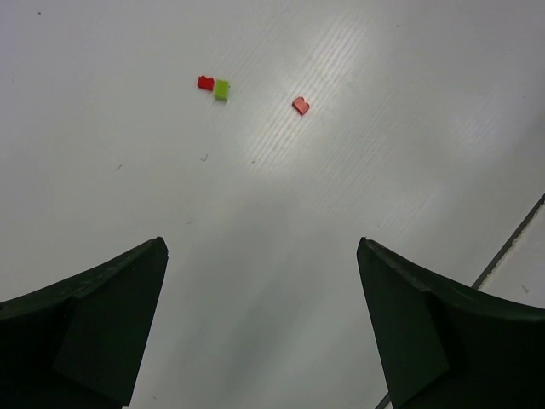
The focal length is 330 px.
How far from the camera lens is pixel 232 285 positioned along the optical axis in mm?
358

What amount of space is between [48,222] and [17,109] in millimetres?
119

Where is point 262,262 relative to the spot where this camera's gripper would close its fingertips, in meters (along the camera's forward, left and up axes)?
(0.208, 0.007, -0.043)

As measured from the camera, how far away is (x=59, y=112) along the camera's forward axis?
339 millimetres

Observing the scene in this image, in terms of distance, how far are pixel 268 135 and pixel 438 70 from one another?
0.625 feet

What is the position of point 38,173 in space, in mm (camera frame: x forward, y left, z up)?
(343, 246, 33)

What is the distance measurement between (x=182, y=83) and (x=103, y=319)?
29.4 centimetres

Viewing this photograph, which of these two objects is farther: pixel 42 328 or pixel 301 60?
pixel 301 60

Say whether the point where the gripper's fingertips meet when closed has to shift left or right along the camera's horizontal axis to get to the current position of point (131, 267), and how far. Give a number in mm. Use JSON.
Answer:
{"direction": "left", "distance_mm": 43}

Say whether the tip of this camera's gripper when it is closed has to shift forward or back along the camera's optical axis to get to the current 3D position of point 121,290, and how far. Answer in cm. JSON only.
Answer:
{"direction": "back", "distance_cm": 4.2}

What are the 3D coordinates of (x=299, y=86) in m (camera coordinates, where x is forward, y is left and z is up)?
(0.344, -0.024, 0.122)

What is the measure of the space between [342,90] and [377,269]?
267 millimetres

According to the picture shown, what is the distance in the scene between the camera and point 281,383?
368 millimetres

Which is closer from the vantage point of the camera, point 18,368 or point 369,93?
point 18,368

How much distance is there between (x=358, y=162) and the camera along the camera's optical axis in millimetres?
352

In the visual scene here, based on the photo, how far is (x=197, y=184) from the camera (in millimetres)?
349

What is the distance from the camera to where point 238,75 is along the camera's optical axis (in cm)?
34.1

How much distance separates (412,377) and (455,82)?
34.6cm

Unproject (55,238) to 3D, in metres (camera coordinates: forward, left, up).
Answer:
(0.349, 0.232, -0.035)

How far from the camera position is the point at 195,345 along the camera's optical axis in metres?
0.362

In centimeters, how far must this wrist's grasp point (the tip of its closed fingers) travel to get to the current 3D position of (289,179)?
20.8

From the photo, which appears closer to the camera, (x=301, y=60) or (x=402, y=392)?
(x=402, y=392)

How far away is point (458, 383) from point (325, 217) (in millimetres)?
285

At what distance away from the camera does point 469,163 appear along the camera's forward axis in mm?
355

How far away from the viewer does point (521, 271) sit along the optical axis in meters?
0.360

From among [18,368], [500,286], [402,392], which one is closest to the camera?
[18,368]

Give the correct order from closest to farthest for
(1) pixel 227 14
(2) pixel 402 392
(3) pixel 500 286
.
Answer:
(2) pixel 402 392
(1) pixel 227 14
(3) pixel 500 286
